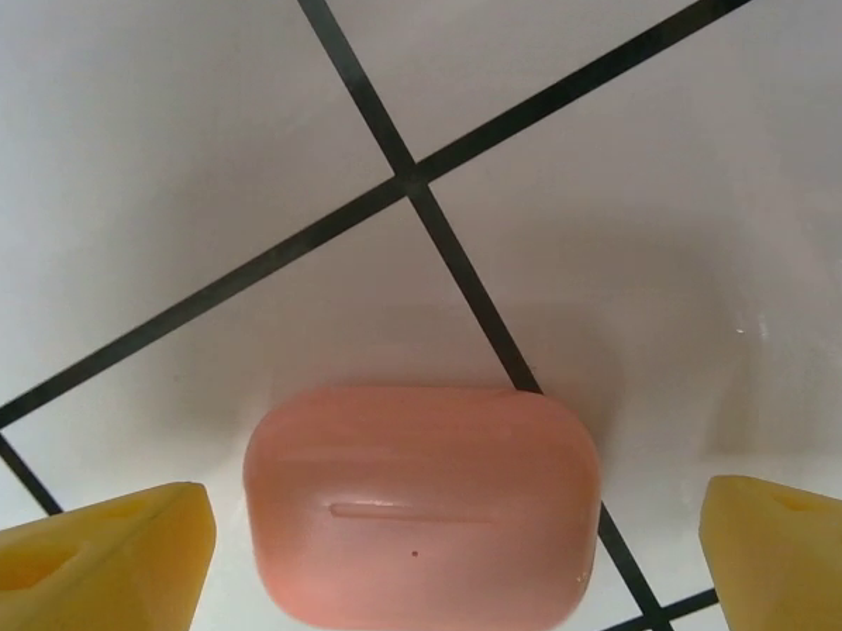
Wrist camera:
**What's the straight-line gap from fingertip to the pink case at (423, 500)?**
0.3 in

